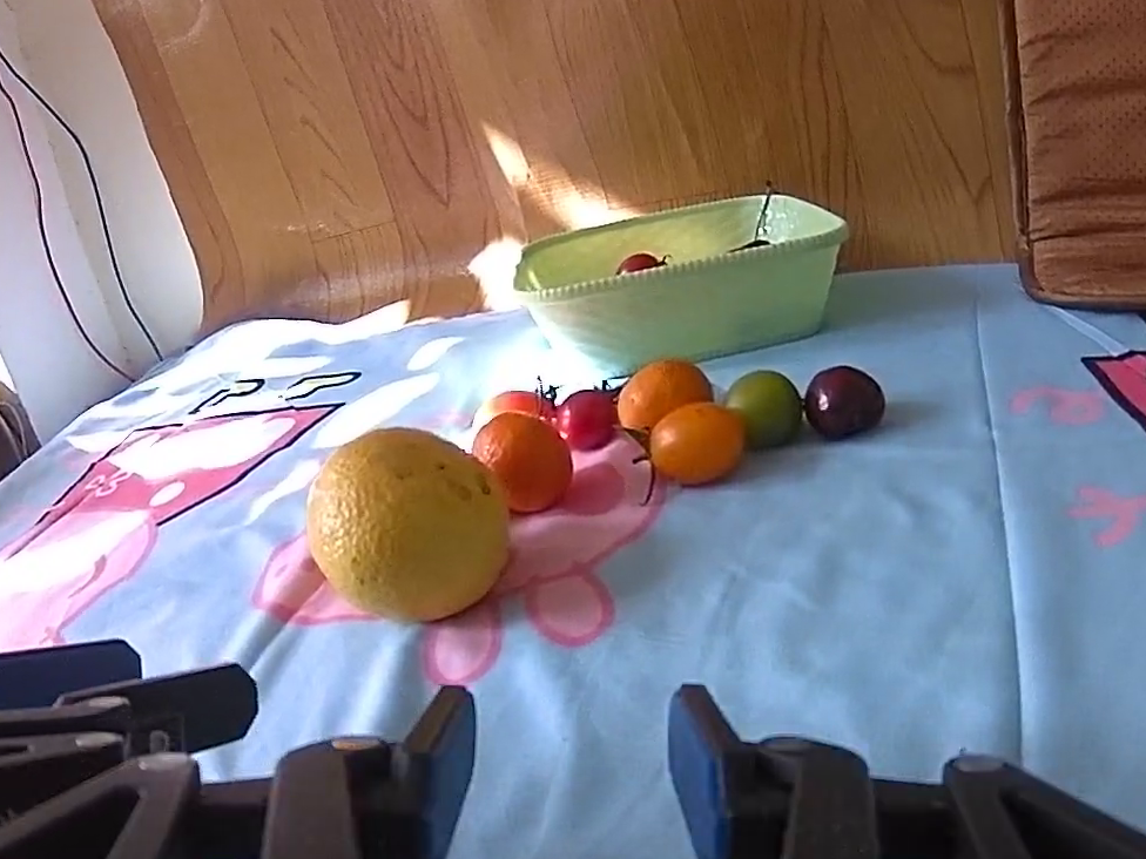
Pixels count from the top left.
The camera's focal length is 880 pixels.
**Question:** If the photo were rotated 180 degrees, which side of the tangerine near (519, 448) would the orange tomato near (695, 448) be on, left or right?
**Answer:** left

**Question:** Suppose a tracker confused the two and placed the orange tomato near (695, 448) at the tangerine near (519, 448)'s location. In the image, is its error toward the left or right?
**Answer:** left

